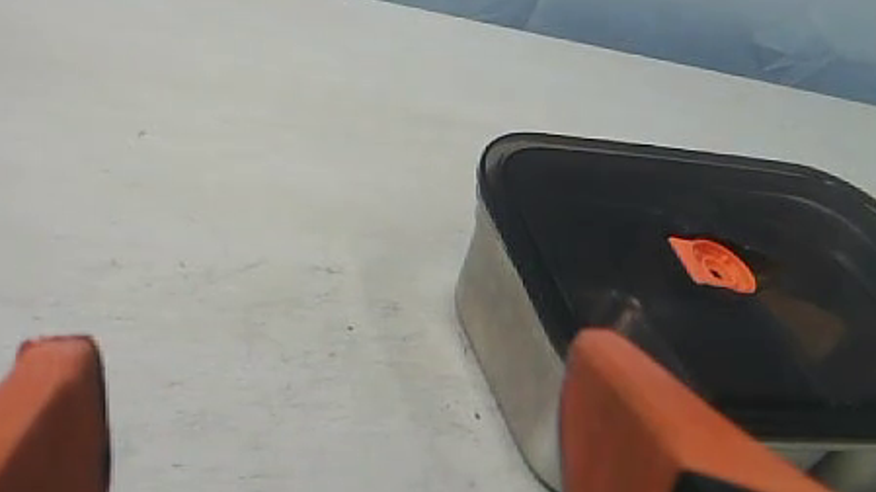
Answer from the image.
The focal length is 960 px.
Prompt: Going 200 millimetres along the direction the fingers point: short of the lid at pixel 759,274 still? Reply YES or NO.
Response: YES

Prompt: Which way should the end effector shift to line up with the lid at pixel 759,274, left or right?
Response: Right!

